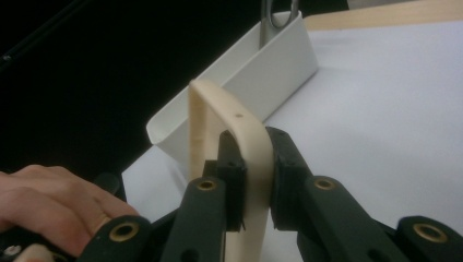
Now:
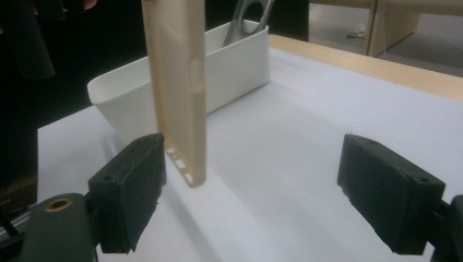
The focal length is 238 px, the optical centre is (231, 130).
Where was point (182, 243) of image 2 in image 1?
out of view
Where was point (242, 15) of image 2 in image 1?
[271, 10]
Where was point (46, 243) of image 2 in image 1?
on the gripper
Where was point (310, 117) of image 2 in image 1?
[379, 95]
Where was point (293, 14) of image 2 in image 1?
out of view
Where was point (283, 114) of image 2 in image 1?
[344, 100]
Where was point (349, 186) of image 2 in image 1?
on the gripper
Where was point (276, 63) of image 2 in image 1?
[322, 46]
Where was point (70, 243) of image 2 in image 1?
on the gripper
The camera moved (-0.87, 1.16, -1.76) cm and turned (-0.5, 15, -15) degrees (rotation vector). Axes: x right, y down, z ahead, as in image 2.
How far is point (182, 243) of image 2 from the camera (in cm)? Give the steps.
In image 1: out of view, so can't triangulate
Estimated depth ~ 23.1 cm
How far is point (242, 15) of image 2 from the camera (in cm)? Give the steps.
In image 1: (271, 10)
Lens distortion: small
Without the rotation = (271, 10) rotated by (0.5, -15, 15) degrees = (238, 17)
Shift in x = 238 - 242 = -4 px, too small to triangulate
Estimated depth ~ 41.1 cm
